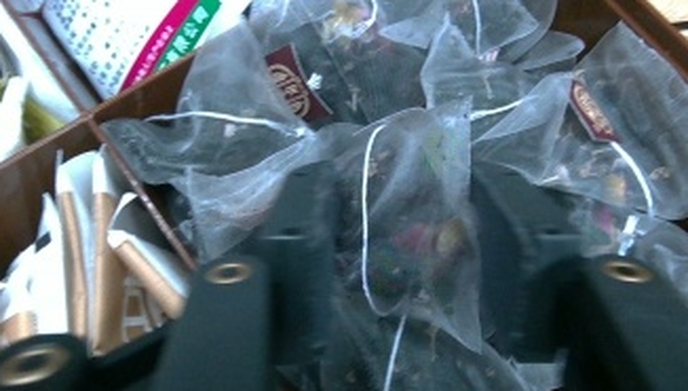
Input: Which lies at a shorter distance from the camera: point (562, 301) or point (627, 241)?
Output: point (562, 301)
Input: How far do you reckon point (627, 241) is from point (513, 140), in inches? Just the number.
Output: 1.5
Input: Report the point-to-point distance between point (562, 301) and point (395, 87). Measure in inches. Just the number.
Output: 2.6
